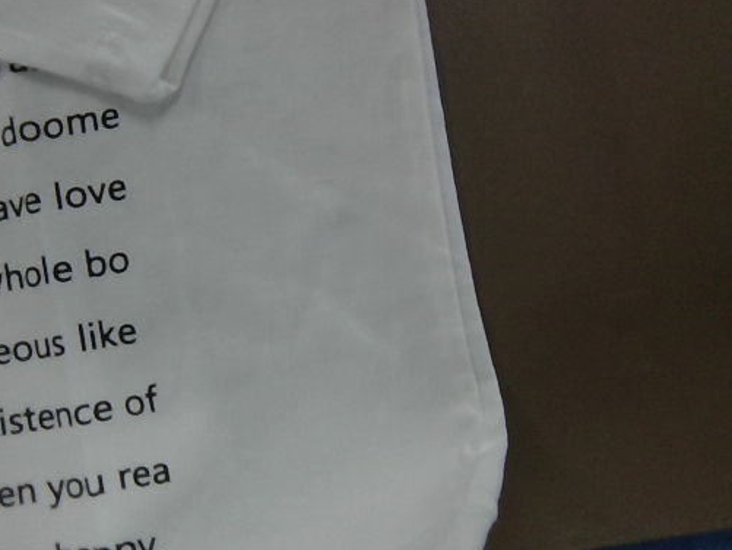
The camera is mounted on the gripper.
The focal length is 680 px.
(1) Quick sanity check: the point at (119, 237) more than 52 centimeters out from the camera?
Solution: no
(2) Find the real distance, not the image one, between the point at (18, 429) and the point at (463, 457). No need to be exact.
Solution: roughly 14 centimeters
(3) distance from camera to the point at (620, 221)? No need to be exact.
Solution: roughly 21 centimeters
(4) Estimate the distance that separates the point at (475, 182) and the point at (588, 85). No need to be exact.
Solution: roughly 4 centimeters
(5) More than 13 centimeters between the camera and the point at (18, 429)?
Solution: yes
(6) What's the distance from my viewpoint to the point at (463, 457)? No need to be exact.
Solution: roughly 20 centimeters
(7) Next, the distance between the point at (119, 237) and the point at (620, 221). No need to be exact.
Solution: roughly 16 centimeters
